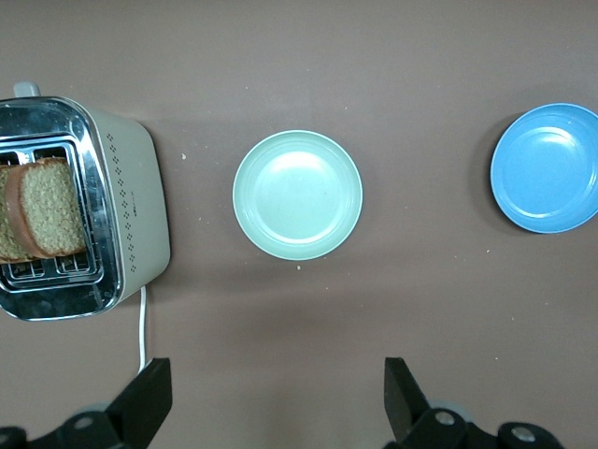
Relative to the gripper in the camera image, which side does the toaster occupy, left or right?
Left.
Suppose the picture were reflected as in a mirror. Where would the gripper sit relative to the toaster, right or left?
Left.
